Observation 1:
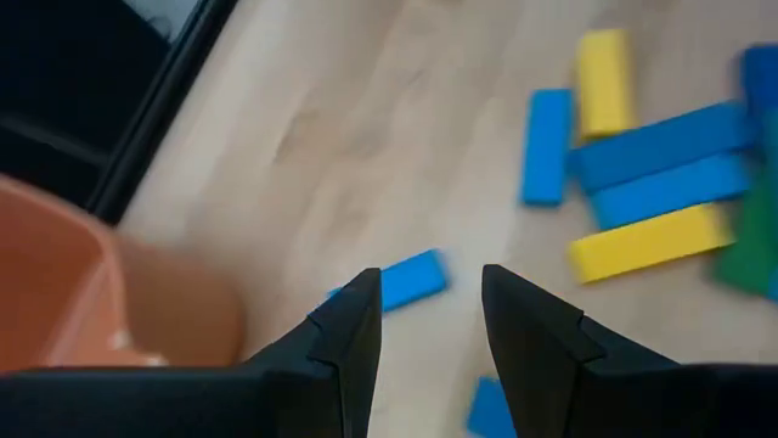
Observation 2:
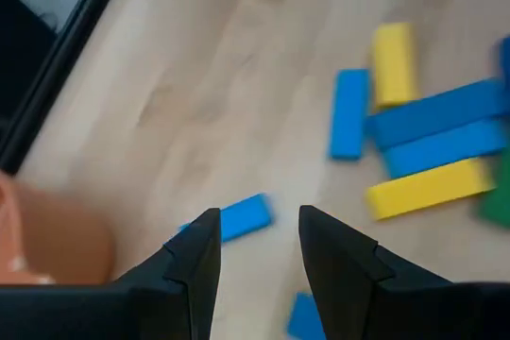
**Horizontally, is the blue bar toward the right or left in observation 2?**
right

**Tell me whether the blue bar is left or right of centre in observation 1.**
right

